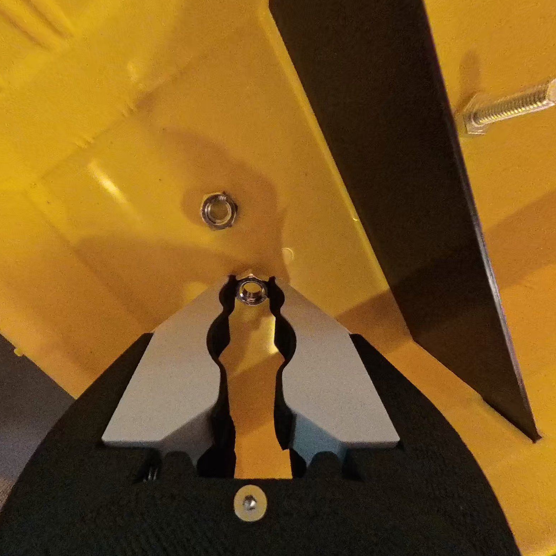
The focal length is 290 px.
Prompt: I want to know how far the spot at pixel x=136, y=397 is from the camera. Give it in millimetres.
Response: 68mm.

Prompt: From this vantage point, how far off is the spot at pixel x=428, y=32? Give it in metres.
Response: 0.070m, roughly.

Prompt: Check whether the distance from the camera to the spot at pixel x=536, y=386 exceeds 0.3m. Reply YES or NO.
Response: NO

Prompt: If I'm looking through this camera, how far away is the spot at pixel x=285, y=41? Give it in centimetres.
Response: It's about 12.8cm away.

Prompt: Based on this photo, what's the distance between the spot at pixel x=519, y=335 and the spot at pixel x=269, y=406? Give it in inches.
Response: approx 5.7in

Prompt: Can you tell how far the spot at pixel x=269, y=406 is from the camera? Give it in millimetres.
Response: I'd say 180mm.

